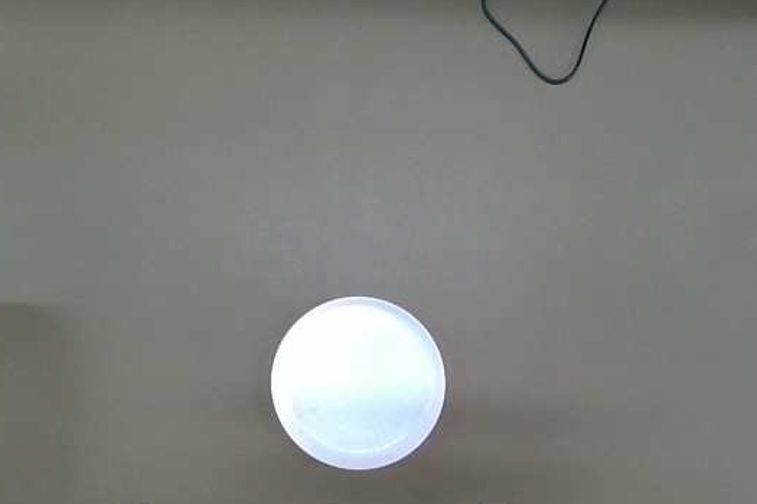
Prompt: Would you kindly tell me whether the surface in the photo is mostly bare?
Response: Yes, it is mostly bare.

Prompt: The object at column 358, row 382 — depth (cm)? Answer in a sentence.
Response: The object at column 358, row 382 appears at a camera distance of 61.2cm.

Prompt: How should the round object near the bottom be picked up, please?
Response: Gently grip it by its rim.

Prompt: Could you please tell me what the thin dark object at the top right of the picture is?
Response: It looks like a black cable hanging in a loop into view.

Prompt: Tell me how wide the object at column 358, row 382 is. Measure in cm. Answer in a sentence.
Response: To fit around the object at column 358, row 382, the fingers should spread 18.7cm.

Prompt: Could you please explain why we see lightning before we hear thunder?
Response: Light travels through air much faster than sound does.

